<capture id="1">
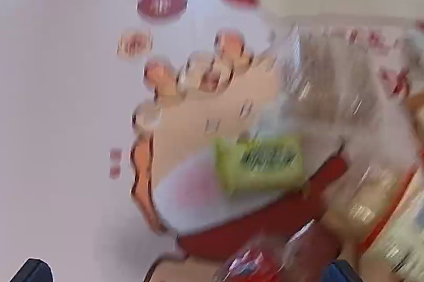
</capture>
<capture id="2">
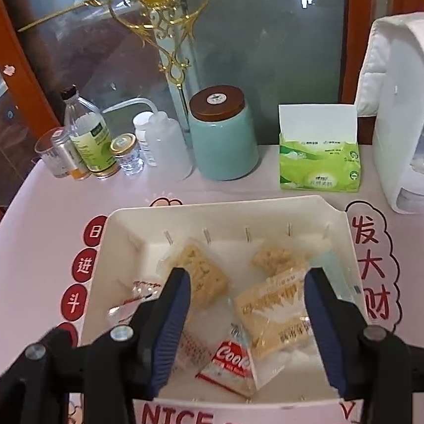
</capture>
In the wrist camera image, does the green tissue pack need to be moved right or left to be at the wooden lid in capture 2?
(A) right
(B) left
(B) left
